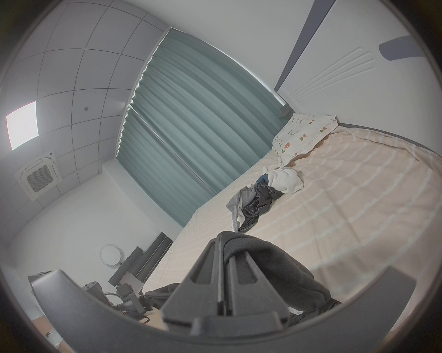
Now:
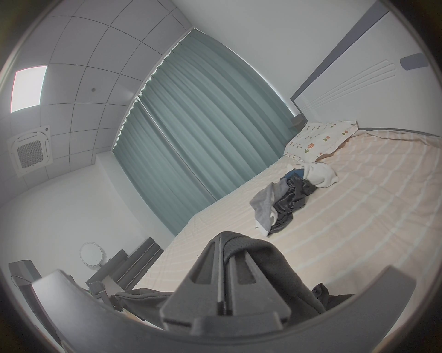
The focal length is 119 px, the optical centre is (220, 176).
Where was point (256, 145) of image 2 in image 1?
[247, 139]
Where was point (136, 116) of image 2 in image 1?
[132, 123]
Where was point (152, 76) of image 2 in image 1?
[140, 82]
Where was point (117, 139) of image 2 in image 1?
[119, 146]
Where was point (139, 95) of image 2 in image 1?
[131, 103]
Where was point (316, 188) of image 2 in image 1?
[282, 194]
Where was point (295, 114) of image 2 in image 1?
[283, 104]
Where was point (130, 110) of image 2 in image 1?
[126, 118]
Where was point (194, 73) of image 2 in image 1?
[178, 74]
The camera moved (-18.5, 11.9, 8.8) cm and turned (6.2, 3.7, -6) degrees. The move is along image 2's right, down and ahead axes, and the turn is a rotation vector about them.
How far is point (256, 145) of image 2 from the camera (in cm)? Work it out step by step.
Match in image 1: (247, 139)
Lens distortion: small
Without the rotation = (247, 139) rotated by (-6.2, -3.7, 6) degrees = (241, 156)
Disparity in x = 241 - 256 = -15 px
Pixels from centre = 241 - 220 = 21 px
Depth = (focal length * move right - pixels from centre * move ahead) / disparity = (119 * (-18.5) - 21 * 8.8) / (-15) = (-2201.5 - 184.8) / (-15) = -2386.3 / (-15) = 159.1 cm
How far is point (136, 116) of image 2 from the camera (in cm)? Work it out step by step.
Match in image 1: (132, 123)
Lens distortion: too large to triangulate
Depth by eye ≈ 196.6 cm
